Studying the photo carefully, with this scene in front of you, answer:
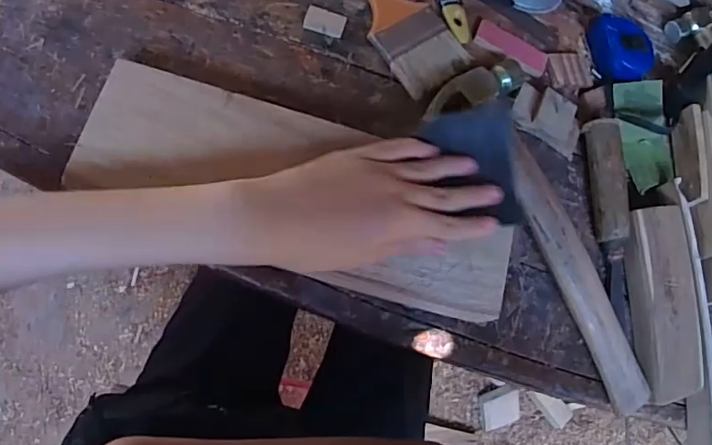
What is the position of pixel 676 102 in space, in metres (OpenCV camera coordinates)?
(0.324, -0.100, 0.484)

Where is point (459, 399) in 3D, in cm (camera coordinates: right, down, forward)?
(25.9, 43.2, 130.3)

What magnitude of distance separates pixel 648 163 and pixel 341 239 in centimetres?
33.6

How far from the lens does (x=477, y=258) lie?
0.383 meters

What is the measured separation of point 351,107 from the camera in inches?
17.21

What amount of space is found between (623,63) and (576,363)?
0.899 feet

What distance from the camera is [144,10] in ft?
1.366

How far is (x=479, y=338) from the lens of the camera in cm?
42.1

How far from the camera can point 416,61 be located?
1.468ft

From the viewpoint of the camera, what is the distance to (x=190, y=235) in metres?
0.313

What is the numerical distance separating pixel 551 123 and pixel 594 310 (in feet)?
0.524

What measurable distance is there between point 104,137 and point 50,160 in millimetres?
70

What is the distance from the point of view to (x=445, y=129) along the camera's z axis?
39.1cm

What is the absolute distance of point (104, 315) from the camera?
1175 millimetres

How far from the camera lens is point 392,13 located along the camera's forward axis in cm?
45.4

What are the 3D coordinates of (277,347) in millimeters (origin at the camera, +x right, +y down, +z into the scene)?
(-81, 139, 602)
